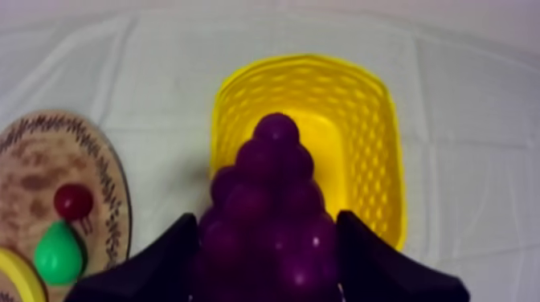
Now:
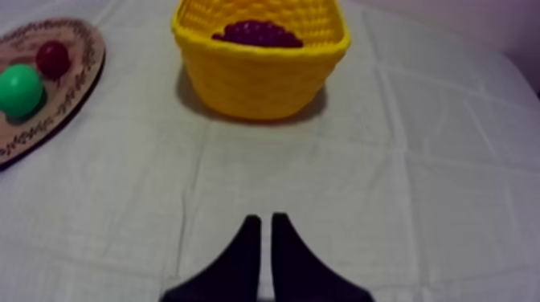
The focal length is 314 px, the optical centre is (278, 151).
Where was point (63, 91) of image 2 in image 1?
[101, 244]
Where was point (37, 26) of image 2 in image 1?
[31, 124]
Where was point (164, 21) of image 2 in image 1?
[179, 108]
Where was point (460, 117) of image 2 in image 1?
[499, 204]
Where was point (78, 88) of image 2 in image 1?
[117, 244]
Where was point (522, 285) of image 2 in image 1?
out of view
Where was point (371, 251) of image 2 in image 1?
out of view
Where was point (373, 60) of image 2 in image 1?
[425, 142]
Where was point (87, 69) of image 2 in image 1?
[116, 214]
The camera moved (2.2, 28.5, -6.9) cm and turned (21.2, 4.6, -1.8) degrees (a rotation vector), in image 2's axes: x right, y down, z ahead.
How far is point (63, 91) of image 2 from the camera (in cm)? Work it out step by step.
In image 1: (101, 244)
Lens distortion: too large to triangulate
Estimated depth ≈ 31.4 cm
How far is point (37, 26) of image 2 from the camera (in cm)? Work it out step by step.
In image 1: (31, 124)
Lens distortion: too large to triangulate
Estimated depth ≈ 38.3 cm
